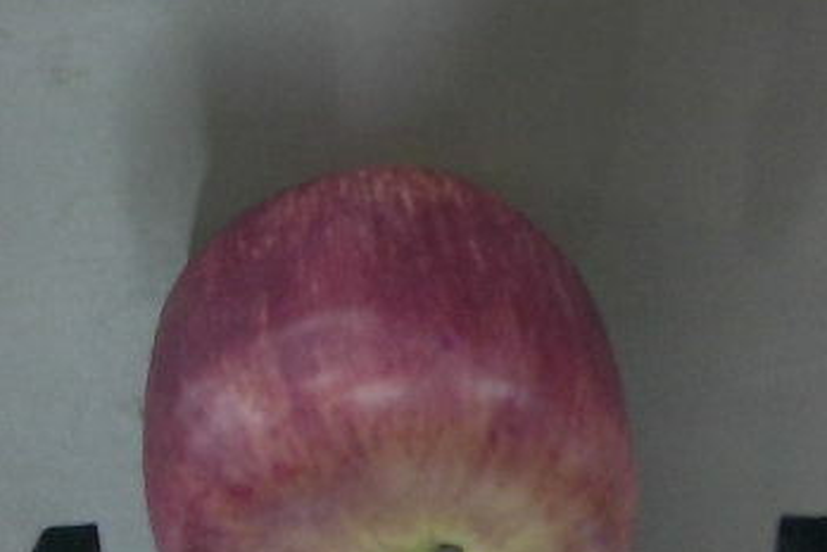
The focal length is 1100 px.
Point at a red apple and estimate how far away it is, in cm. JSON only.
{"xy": [390, 467], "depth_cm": 13.8}
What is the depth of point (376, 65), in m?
0.190
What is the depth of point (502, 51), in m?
0.189
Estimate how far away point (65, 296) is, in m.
0.204
